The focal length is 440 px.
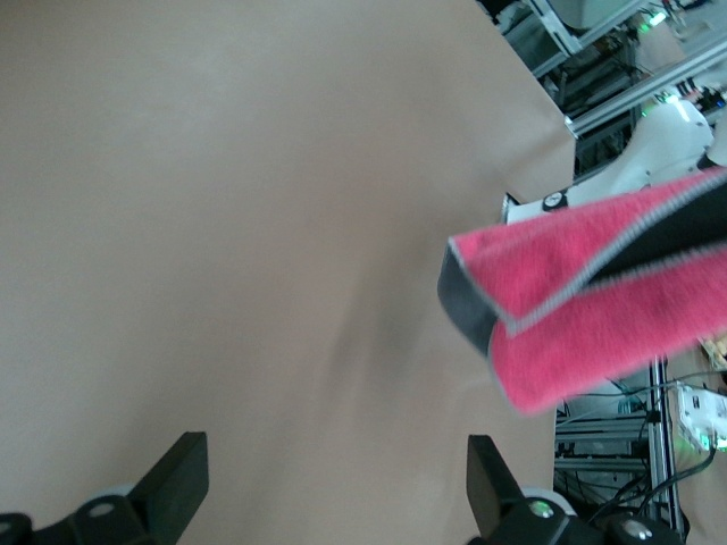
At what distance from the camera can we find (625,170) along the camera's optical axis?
0.85 m

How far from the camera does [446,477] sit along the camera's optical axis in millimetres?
676

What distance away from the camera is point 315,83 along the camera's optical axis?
29.81 inches

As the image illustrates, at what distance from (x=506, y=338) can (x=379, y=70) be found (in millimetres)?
740

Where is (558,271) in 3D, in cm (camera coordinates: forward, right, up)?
(29.9, 13.0, 0.4)

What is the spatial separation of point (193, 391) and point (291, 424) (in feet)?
0.42

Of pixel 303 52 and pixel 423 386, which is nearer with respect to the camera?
pixel 423 386

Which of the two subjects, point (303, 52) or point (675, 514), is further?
point (675, 514)

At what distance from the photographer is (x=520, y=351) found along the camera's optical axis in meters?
0.31

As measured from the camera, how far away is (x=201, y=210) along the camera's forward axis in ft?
1.82

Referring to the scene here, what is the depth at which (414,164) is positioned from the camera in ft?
2.84

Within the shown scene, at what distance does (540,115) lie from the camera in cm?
135.8

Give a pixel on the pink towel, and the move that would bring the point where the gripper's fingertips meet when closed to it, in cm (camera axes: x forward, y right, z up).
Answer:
[591, 307], offset (13.9, 16.6, 4.2)

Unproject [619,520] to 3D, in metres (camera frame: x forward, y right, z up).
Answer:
(0.099, 0.057, -0.055)

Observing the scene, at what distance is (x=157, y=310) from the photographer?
0.48m

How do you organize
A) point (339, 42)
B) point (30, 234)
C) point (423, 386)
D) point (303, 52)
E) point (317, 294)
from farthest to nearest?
point (339, 42) → point (303, 52) → point (423, 386) → point (317, 294) → point (30, 234)

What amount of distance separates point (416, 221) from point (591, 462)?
1.56 metres

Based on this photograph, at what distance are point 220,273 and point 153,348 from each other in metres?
0.12
